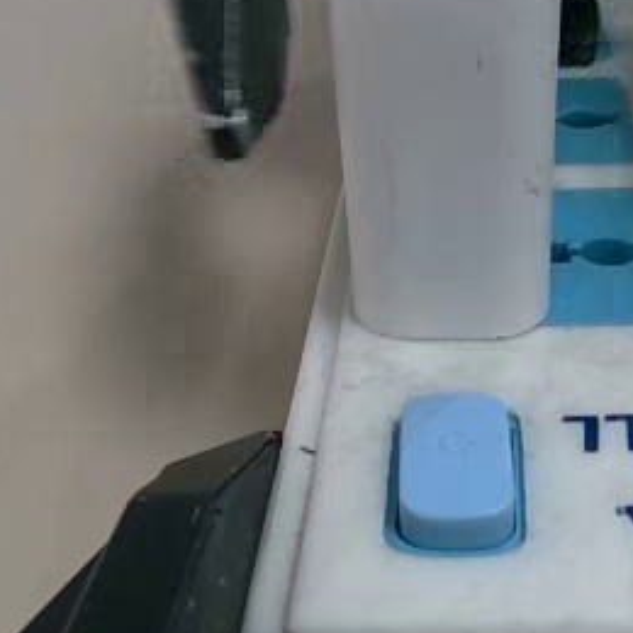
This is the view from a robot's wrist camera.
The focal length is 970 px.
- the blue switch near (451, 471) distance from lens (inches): 3.5
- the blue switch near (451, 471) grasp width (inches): 0.5
